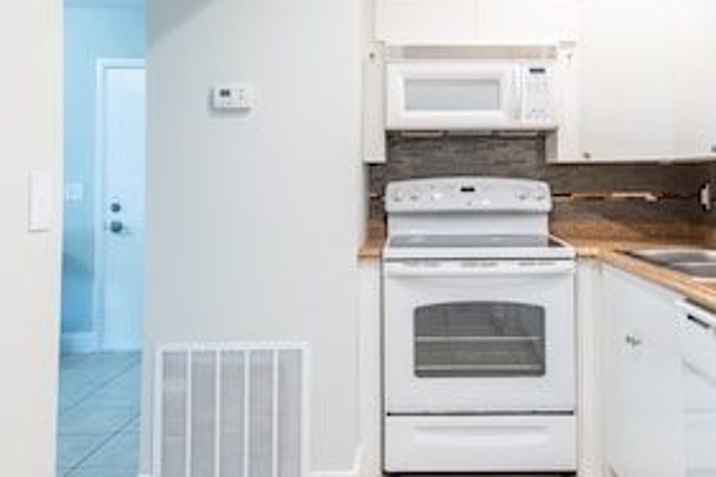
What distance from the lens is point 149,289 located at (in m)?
2.52

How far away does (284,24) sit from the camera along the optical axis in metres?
2.43

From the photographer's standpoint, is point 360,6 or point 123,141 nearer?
point 360,6

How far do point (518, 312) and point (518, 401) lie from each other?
35 cm

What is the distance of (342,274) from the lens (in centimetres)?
248

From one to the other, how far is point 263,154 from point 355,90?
417 mm

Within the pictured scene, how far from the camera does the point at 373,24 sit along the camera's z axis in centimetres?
289

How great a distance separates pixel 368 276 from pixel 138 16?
328cm

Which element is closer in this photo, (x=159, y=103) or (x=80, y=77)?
(x=159, y=103)

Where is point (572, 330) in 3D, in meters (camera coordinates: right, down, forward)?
(0.86, 0.36, 2.55)

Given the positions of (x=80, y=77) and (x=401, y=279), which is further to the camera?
(x=80, y=77)

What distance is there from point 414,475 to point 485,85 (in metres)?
1.66

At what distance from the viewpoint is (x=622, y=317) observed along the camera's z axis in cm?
227

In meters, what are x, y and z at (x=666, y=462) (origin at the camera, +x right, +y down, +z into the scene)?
(0.91, 0.65, 1.87)

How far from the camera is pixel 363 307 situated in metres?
2.61

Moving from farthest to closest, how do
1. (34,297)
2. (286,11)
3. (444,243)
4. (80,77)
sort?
1. (80,77)
2. (444,243)
3. (286,11)
4. (34,297)

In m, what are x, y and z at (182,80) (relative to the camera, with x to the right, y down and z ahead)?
(-0.62, -0.58, 2.46)

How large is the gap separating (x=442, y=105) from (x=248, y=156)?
2.97 ft

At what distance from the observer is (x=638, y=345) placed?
2117mm

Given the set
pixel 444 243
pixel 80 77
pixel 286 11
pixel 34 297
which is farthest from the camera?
pixel 80 77

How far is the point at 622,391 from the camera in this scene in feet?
7.55

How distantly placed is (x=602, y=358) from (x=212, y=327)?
1498 mm

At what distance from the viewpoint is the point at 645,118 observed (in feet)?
9.23
